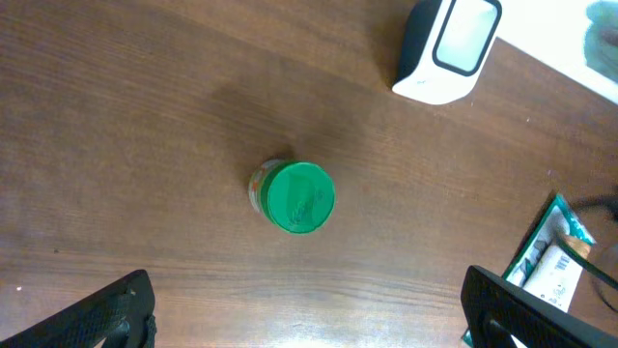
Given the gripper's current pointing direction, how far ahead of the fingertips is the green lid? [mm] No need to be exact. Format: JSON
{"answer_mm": 173}
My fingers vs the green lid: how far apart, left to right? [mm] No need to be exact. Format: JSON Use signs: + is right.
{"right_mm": -8}
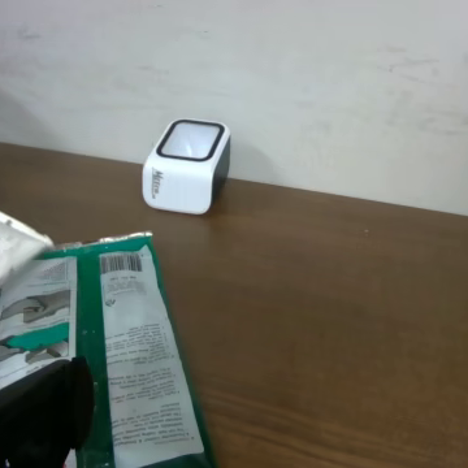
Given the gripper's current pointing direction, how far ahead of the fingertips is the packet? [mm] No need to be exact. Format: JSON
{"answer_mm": 164}
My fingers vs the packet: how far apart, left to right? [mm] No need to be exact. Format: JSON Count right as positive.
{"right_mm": -120}
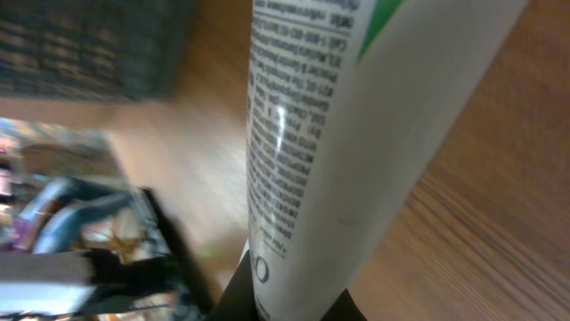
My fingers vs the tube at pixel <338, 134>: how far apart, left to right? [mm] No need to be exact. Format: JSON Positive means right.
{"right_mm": 12}
